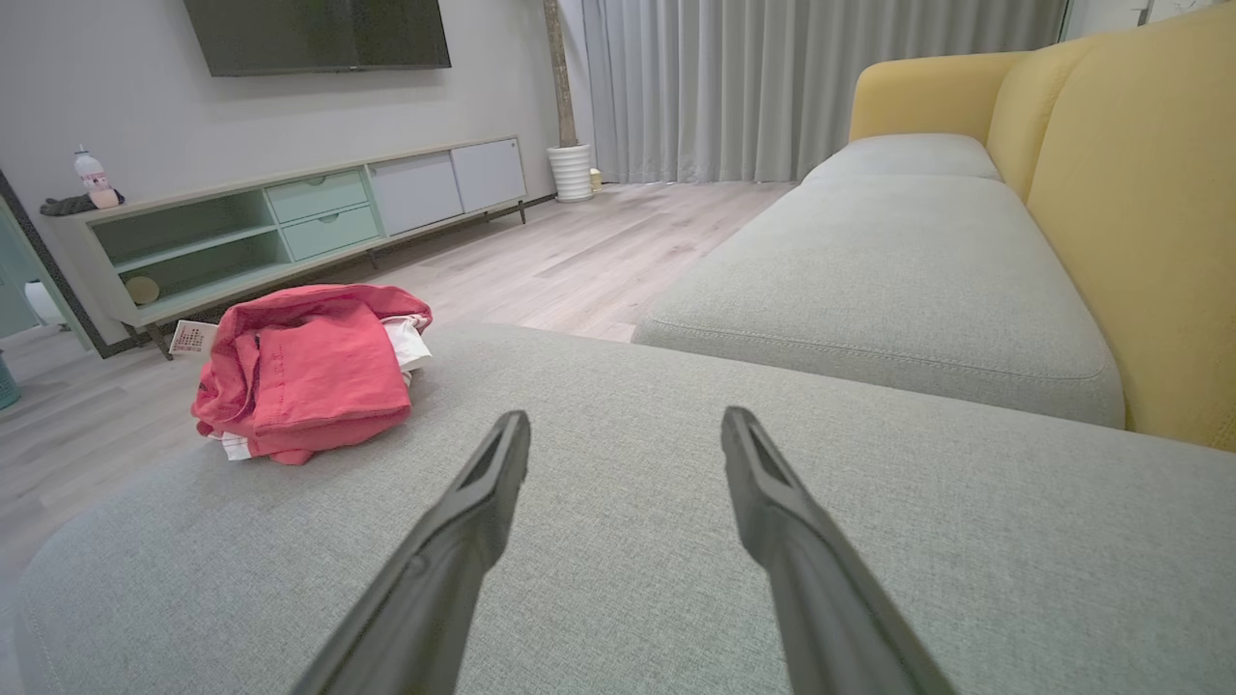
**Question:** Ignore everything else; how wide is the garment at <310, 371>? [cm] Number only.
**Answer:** 15.3

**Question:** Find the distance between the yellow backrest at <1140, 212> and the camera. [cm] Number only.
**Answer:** 54.4

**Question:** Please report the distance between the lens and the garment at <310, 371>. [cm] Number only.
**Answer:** 36.9

